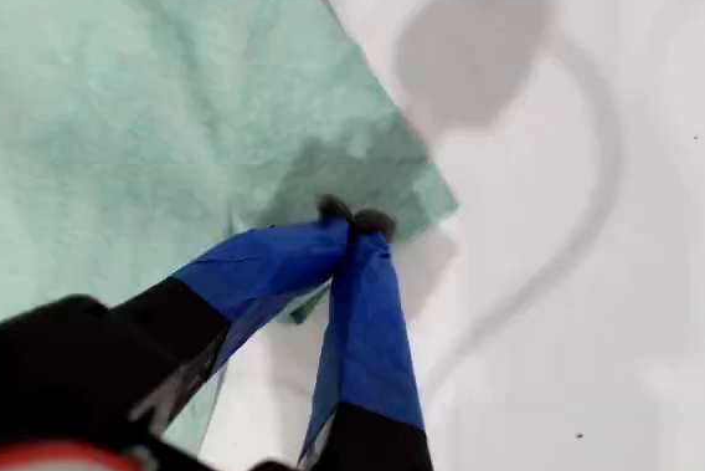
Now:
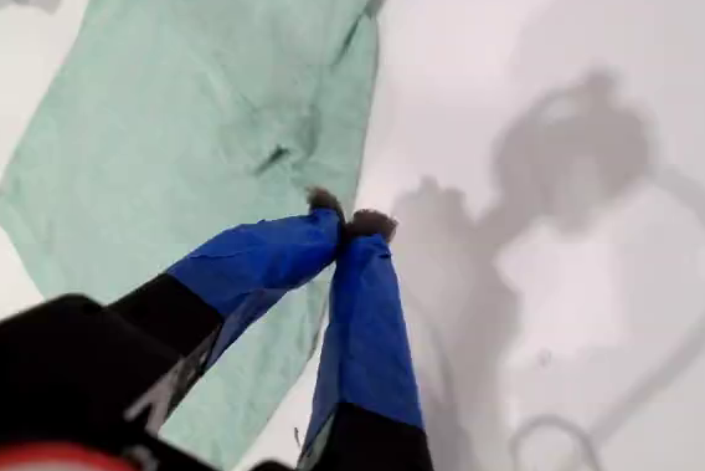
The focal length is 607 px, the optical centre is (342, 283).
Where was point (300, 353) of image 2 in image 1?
out of view
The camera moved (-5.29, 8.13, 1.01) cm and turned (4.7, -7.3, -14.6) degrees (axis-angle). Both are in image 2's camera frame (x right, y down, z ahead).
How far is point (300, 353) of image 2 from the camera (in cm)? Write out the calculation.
Match in image 1: out of view, so can't triangulate
Estimated depth ≈ 32.5 cm
